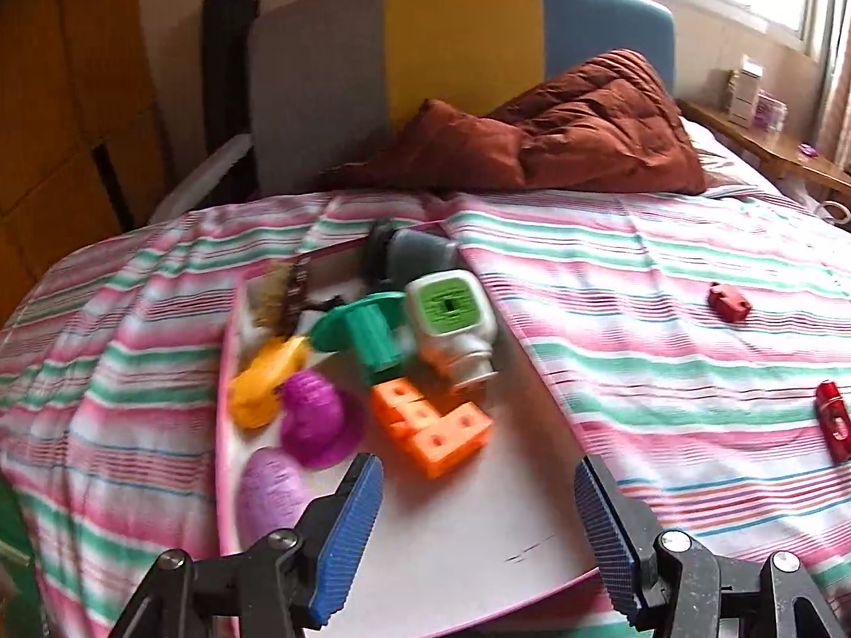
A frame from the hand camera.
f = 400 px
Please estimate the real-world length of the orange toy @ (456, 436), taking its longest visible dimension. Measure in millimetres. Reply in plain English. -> The span of the orange toy @ (456, 436) along its longest direction is 46 mm.
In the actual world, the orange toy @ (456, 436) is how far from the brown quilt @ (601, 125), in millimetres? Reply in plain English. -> The direct distance between the orange toy @ (456, 436) and the brown quilt @ (601, 125) works out to 473 mm.
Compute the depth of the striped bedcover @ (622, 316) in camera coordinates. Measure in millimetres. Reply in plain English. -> The scene depth at the striped bedcover @ (622, 316) is 306 mm.
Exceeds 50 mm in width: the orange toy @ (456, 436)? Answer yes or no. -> no
